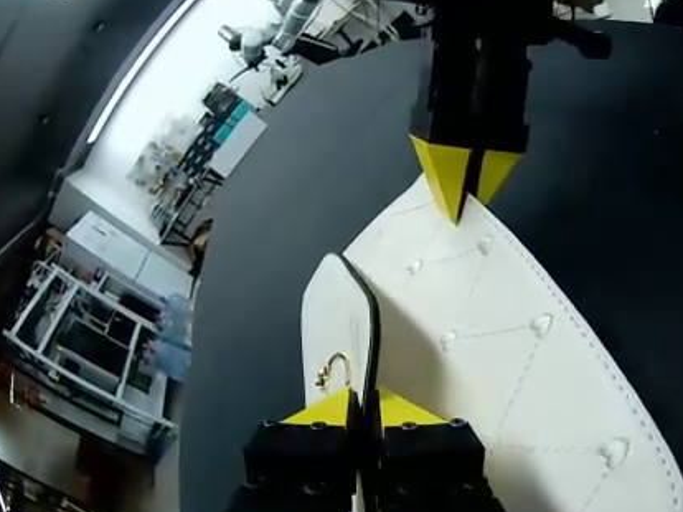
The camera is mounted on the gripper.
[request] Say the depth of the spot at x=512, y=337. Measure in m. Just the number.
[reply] 0.11
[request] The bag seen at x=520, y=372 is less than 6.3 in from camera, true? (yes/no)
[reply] yes
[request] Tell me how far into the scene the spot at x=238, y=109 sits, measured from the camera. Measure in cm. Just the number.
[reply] 214
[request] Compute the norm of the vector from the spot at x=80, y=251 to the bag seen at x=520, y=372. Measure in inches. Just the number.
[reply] 192
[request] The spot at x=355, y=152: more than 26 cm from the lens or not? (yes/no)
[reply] yes
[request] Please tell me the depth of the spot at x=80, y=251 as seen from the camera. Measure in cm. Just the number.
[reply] 357
